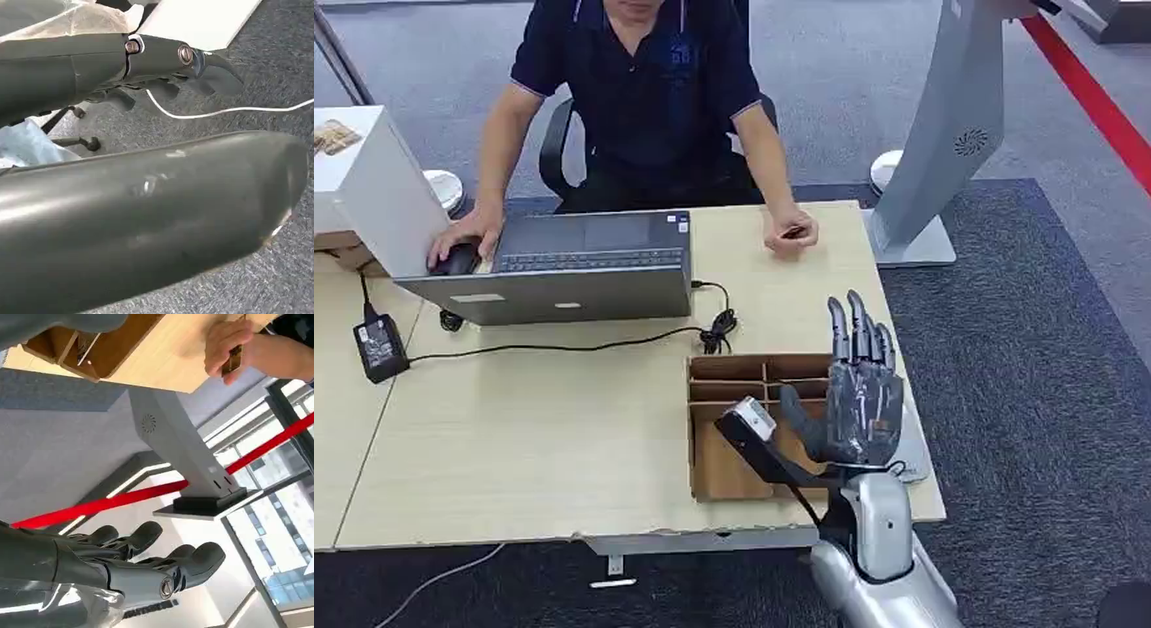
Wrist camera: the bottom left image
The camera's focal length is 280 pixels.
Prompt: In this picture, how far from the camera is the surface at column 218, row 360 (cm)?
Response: 46 cm.

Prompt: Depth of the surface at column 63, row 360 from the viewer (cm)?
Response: 20 cm.

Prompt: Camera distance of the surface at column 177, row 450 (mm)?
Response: 1286 mm.

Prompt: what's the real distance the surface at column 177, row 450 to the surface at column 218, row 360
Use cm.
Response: 83 cm.

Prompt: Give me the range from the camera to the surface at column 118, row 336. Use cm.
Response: 20 cm.

